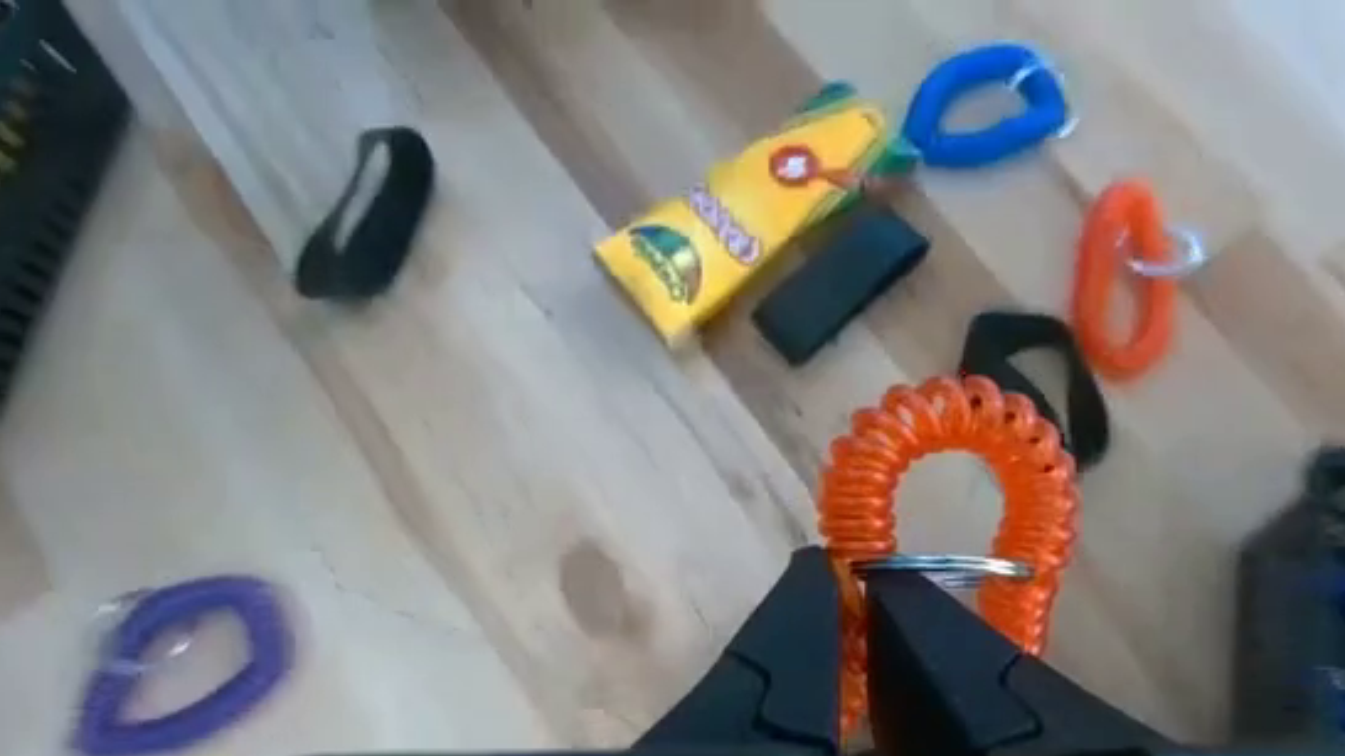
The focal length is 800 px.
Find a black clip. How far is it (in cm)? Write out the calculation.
Pixel: (841, 277)
Opposite edges: (773, 347), (902, 218)
Size in pixels = sqrt((902 - 773)^2 + (347 - 218)^2) = 182 px
Physical size ≈ 5.5 cm
Depth = focal length * physical size / size in pixels = 800 * 5.5 / 182 = 24.2 cm
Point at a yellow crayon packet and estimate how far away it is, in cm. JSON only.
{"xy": [725, 217], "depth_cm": 23.1}
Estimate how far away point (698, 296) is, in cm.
22.6
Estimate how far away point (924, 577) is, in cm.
9.7
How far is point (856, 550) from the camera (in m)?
0.10
